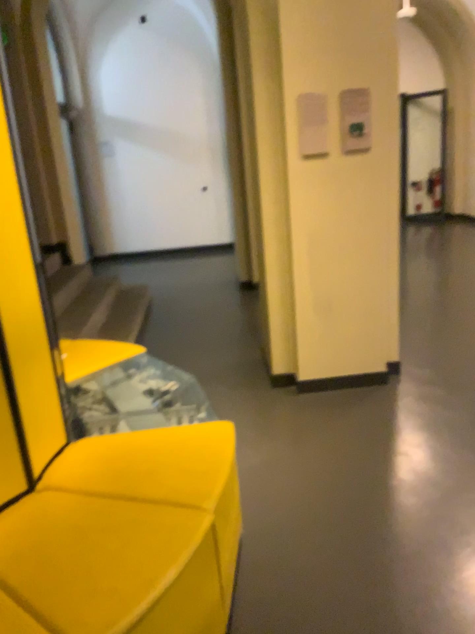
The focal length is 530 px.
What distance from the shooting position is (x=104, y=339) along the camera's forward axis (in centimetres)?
400

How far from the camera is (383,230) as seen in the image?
302cm

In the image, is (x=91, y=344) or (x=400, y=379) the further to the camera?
(x=400, y=379)

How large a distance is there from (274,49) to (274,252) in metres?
1.10

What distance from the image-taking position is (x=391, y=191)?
9.77ft

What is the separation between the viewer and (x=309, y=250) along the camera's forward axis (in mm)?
3064

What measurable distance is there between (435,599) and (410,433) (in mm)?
1045

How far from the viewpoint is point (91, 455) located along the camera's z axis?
176cm

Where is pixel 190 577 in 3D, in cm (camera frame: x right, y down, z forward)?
(-12, 68, 136)

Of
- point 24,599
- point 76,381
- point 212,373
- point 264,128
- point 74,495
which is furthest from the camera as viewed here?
point 212,373

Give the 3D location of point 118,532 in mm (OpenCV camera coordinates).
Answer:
(-303, 572, 1376)

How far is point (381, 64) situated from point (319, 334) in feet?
4.94

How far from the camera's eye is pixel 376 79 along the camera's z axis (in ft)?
9.17

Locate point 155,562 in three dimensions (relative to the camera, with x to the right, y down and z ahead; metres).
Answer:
(-0.19, 0.60, 1.26)

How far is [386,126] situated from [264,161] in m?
0.69

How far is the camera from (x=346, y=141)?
2.87 m

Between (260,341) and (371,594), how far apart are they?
2.50 m

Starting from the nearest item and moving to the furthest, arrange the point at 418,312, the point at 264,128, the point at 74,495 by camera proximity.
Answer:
the point at 74,495 → the point at 264,128 → the point at 418,312

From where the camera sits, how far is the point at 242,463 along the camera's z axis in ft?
8.38

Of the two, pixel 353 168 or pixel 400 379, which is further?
pixel 400 379

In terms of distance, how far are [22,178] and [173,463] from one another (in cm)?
101

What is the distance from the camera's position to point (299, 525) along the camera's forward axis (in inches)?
82.8

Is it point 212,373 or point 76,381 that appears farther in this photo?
point 212,373
